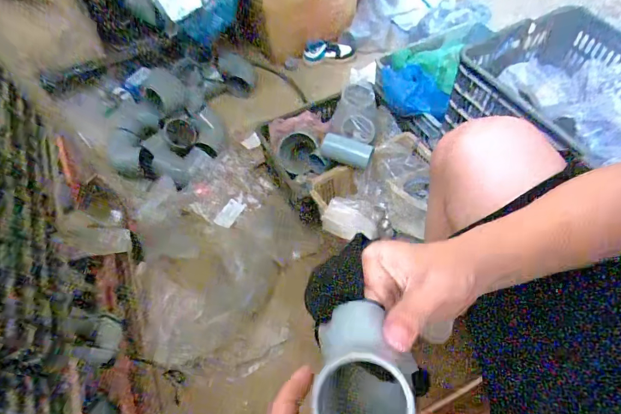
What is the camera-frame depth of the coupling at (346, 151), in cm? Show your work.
Edge pixels: (320, 144), (370, 158)
Physical size parallel to the image plane: about 13.6 cm
Apparent size = sqrt((370 - 320)^2 + (158 - 144)^2) = 52 px
Focal length: about 360 px
Distance = focal length * physical size / apparent size = 360 * 13.6 / 52 = 94.2 cm
